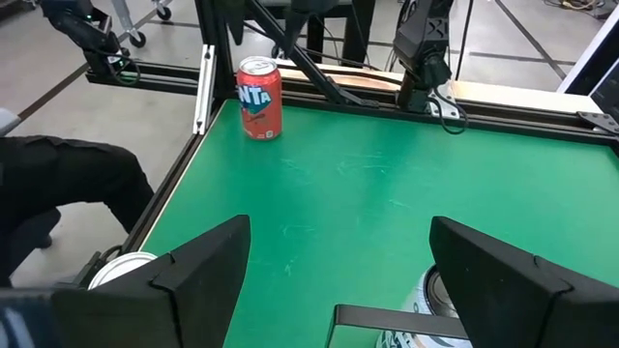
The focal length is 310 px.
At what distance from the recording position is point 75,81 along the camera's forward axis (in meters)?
2.062

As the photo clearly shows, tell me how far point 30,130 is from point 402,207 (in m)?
2.148

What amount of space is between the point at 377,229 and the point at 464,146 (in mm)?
245

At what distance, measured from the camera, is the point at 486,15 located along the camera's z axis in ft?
10.415

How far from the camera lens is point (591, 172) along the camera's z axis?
0.508m

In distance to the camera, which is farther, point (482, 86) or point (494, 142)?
point (482, 86)

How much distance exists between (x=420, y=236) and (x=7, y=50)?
3.166 metres

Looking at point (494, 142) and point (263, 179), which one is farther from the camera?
point (494, 142)

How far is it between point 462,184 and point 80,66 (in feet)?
8.689

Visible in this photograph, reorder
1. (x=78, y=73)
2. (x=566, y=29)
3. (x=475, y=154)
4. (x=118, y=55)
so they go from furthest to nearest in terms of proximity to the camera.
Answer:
(x=566, y=29) > (x=78, y=73) > (x=118, y=55) > (x=475, y=154)

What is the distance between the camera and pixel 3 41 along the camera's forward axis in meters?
2.362

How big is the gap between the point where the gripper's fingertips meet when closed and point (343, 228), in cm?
31.2

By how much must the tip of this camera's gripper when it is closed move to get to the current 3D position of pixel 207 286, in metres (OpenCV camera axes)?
(-0.035, 0.007, -0.036)

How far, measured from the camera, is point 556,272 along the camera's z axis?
0.067m

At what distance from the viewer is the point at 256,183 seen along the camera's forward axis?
462 millimetres

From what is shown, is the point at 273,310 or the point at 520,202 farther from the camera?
the point at 520,202

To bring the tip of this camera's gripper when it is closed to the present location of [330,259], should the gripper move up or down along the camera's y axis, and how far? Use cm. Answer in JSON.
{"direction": "down", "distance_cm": 8.4}

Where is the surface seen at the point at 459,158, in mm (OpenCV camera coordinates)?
(241, -29, 517)

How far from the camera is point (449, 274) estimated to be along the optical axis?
9.4 centimetres

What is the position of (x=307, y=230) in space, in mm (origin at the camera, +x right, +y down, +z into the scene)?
(-9, 72, 411)

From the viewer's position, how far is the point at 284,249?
39.1cm

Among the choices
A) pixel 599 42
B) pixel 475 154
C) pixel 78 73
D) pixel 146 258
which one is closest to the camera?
pixel 146 258

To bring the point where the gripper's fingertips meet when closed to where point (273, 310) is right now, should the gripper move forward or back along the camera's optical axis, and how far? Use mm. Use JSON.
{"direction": "forward", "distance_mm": 230}

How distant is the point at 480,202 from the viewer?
45.5 centimetres

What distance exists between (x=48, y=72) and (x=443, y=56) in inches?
103.00

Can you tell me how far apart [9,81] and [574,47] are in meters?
4.374

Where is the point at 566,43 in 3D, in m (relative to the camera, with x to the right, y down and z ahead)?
(2.288, -1.196, 2.817)
